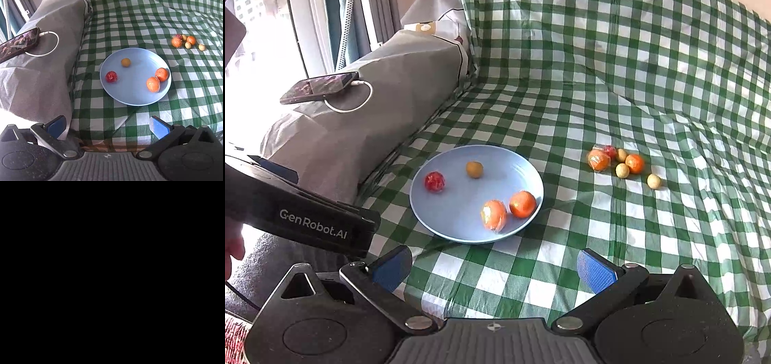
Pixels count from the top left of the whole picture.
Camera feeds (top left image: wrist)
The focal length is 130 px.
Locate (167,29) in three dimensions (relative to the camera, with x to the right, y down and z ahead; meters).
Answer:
(0.235, -0.250, 0.445)

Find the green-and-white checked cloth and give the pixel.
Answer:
(146, 14)

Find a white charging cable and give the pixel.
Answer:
(57,44)

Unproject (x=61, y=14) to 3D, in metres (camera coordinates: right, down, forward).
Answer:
(-0.154, -0.233, 0.323)

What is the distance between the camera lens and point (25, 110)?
196mm

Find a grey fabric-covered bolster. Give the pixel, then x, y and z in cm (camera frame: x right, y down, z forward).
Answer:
(43,67), at (-14.4, -4.8, 24.2)

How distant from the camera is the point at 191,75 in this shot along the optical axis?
13.42 inches

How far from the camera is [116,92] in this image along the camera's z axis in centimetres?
32.7

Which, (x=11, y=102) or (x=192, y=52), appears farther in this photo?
(x=192, y=52)

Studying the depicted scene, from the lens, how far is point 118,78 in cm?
35.5

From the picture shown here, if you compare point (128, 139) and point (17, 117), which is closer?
point (17, 117)

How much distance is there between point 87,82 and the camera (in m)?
0.358

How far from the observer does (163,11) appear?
1.646 feet

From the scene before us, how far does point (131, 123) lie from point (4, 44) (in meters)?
0.403

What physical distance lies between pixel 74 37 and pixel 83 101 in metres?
0.203

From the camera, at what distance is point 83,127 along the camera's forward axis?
297mm

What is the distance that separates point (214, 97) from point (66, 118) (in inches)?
16.28

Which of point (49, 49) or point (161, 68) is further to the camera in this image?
point (161, 68)

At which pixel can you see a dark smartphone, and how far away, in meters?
[15, 46], 0.230 meters

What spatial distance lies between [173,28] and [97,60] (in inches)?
13.71

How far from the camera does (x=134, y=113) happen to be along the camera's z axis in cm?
30.5
